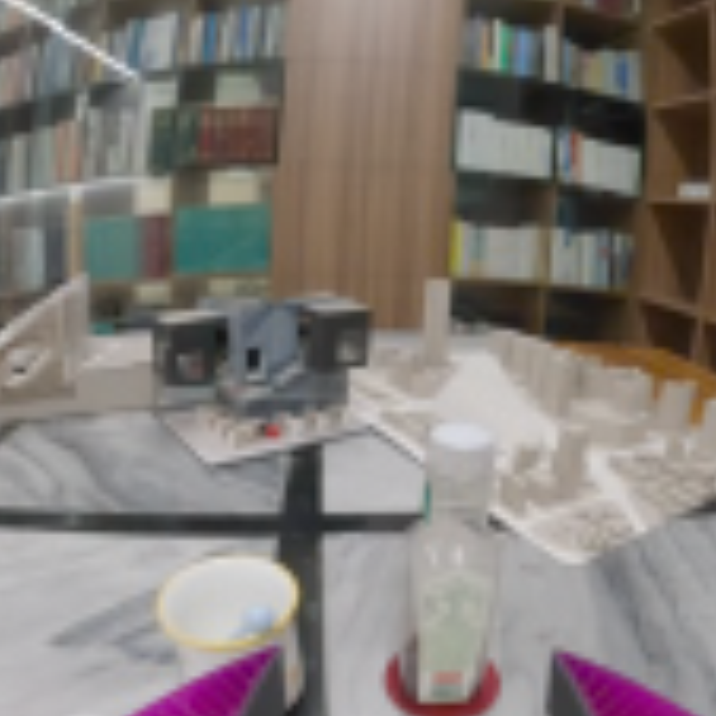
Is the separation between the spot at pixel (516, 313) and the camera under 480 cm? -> yes
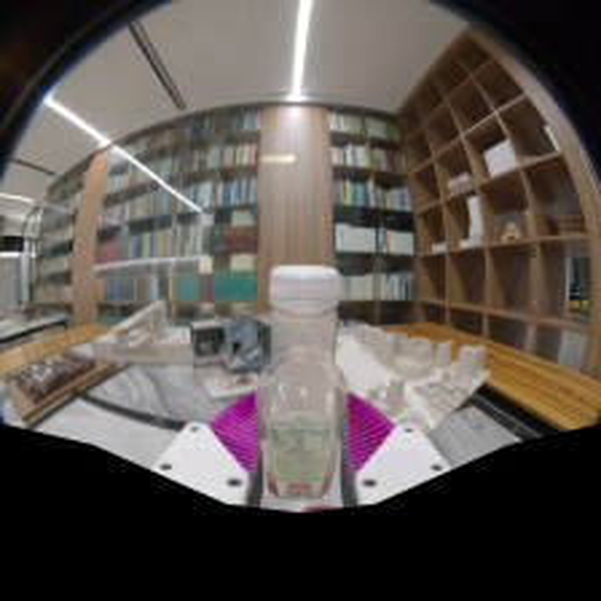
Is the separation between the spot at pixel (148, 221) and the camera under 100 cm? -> no
